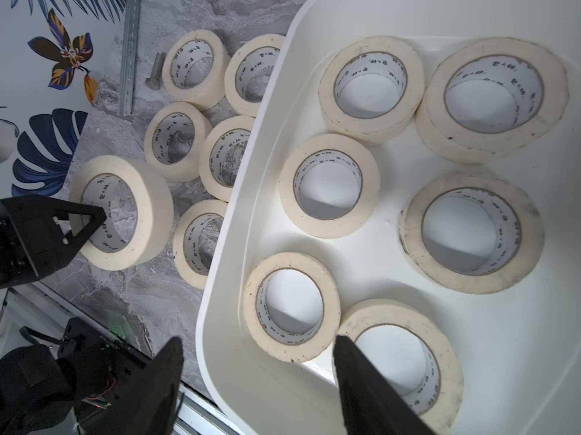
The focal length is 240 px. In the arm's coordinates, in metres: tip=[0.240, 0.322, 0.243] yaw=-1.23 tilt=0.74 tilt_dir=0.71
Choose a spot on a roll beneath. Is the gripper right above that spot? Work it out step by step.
Roll beneath: pixel (515, 64)
Going straight down, the gripper lands at: (319, 295)
Error right in the picture ≈ 0.214 m
Error up in the picture ≈ 0.227 m
Picture right, in the arm's axes = (cos(yaw), sin(yaw)) = (cos(-1.23), sin(-1.23)) = (0.334, -0.942)
Picture up, in the arm's axes = (-sin(yaw), cos(yaw)) = (0.942, 0.334)
Move = error right × picture right + error up × picture up = 0.214 × (0.334, -0.942) + 0.227 × (0.942, 0.334) = (0.285, -0.126) m
New position = tip + move = (0.240, 0.322) + (0.285, -0.126) = (0.525, 0.196) m
Distance to move = √(0.285² + (-0.126)²) = 0.312 m
Lined up (within 0.02 m)? 0.312 ≥ 0.02, so no
